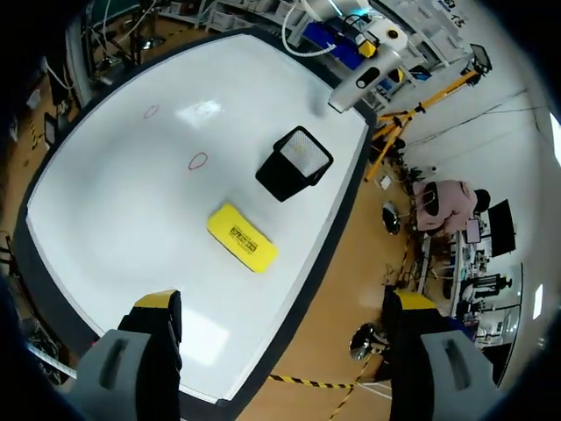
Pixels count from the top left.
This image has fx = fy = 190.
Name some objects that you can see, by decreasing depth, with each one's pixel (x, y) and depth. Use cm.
1. black mesh pen holder: [315, 143], 27.3 cm
2. yellow whiteboard eraser: [227, 224], 25.8 cm

